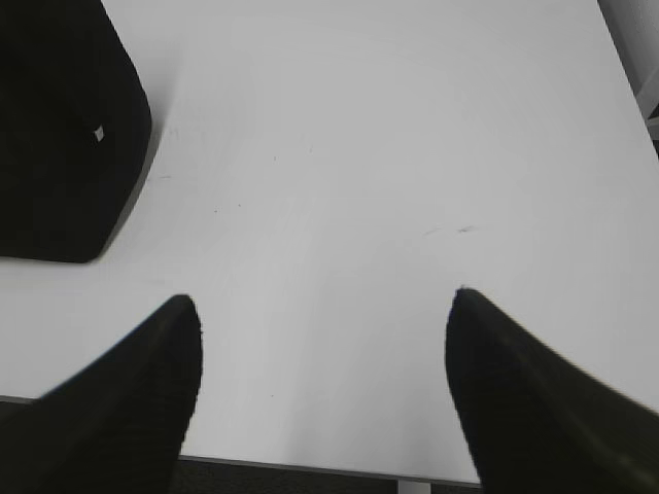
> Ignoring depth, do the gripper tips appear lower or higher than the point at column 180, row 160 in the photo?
Lower.
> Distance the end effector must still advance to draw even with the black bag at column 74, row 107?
25.8 cm.
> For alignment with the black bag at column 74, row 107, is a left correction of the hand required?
Yes.
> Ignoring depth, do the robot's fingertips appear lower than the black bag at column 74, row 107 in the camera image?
Yes.
